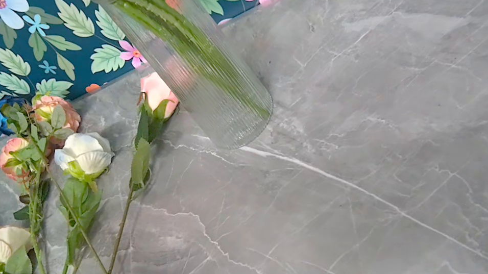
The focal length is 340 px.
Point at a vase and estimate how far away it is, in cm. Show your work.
Pixel: (171, 32)
Edge pixels: (152, 67), (212, 20)
Span in the image = sqrt((212 - 152)^2 + (67 - 20)^2) = 76 px
Physical span: about 7.0 cm
Depth = focal length * physical span / span in the image = 340 * 7.0 / 76 = 31.3 cm
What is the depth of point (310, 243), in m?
0.31
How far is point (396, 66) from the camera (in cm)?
34.4
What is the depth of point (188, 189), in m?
0.41
